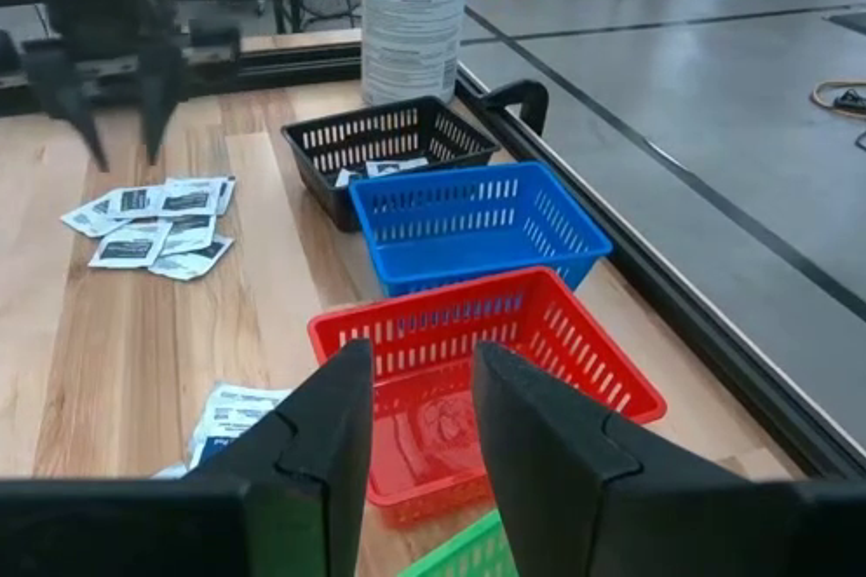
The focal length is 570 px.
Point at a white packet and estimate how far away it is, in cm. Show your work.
Position in the image: (131, 246)
Edges: (100, 244), (162, 244)
Size in the image = 162 - 100 = 62 px
Actual size ≈ 5.0 cm
Depth = focal length * actual size / size in the image = 570 * 5.0 / 62 = 46.0 cm
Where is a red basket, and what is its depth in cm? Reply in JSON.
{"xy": [518, 309], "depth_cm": 34.9}
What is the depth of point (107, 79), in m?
0.38
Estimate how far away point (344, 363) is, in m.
0.09
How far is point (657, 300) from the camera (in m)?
0.39
